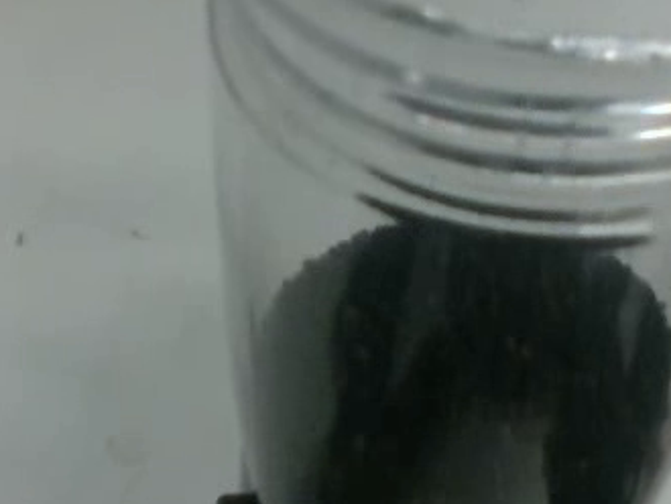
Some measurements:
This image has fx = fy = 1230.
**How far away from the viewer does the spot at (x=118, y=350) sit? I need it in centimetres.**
29.3 cm.

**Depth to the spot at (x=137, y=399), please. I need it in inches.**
11.2 in.

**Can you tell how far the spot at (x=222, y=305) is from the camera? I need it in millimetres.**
304 mm.

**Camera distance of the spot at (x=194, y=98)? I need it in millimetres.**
355 mm.

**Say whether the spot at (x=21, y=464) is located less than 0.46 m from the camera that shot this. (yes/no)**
Yes.

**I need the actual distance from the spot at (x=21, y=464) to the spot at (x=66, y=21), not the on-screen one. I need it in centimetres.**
15.9 cm.

